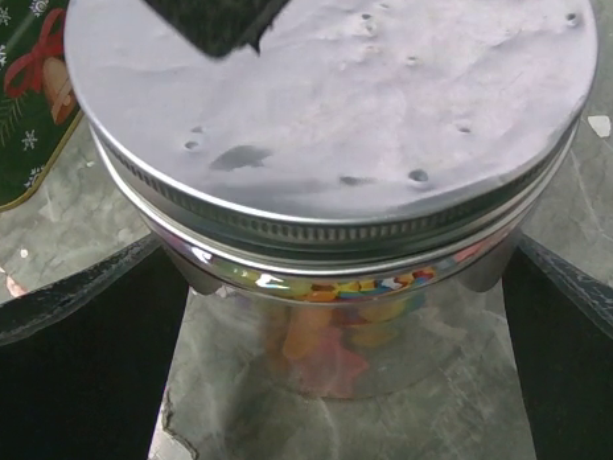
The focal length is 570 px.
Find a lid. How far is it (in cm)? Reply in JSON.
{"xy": [354, 142], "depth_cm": 7.5}
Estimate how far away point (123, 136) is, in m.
0.074
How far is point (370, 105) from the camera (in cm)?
7.8
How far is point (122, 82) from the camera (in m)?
0.079
